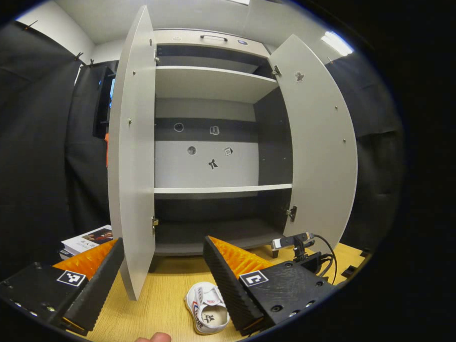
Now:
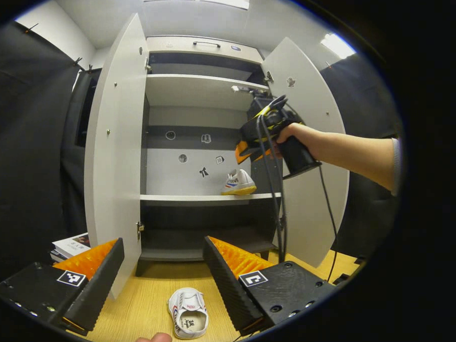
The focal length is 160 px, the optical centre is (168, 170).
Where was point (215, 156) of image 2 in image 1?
[224, 148]
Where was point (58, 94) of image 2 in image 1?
[60, 89]
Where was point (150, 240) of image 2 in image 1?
[162, 234]
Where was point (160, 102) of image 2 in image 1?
[167, 94]
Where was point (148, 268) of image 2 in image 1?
[160, 263]
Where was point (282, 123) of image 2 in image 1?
moved
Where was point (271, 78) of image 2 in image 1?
[279, 72]
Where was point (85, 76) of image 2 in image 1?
[87, 70]
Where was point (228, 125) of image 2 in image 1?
[236, 117]
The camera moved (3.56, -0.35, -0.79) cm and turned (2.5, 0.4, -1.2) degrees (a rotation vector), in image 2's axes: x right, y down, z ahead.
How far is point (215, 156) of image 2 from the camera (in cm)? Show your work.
Match in image 1: (224, 148)
Lens distortion: small
With the camera's turn undone = (224, 148) rotated by (-2.5, -0.4, 1.2) degrees = (223, 156)
Disparity in x = 223 - 215 = 8 px, too small to triangulate
Depth ≈ 66.8 cm
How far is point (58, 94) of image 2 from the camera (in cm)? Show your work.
Match in image 1: (60, 89)
Lens distortion: too large to triangulate
Depth ≈ 68.6 cm
